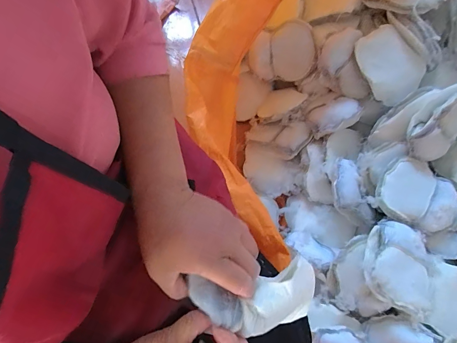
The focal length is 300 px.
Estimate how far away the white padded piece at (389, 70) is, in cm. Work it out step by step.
Edge pixels: (360, 38), (406, 97)
Actual size ≈ 16.8 cm
Apparent size = √((406 − 360)² + (97 − 38)²) = 75 px
Depth = focal length × actual size ÷ apparent size = 300 × 16.8 ÷ 75 = 67.2 cm
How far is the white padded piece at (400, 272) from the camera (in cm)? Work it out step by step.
Edge pixels: (396, 221), (396, 307)
Actual size ≈ 17.3 cm
Apparent size = 307 − 221 = 86 px
Depth = focal length × actual size ÷ apparent size = 300 × 17.3 ÷ 86 = 60.3 cm
